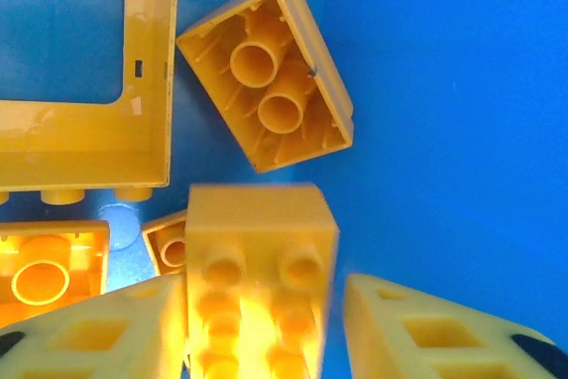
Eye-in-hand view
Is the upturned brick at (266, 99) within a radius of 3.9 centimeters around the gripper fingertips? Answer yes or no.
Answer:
No
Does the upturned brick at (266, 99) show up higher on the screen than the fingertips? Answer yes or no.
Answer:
Yes
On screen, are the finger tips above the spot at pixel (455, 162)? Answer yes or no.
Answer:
No
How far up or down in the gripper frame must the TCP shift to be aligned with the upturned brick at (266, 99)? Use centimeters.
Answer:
3.8 centimeters up
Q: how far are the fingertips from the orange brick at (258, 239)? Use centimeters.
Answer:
Approximately 2.2 centimeters
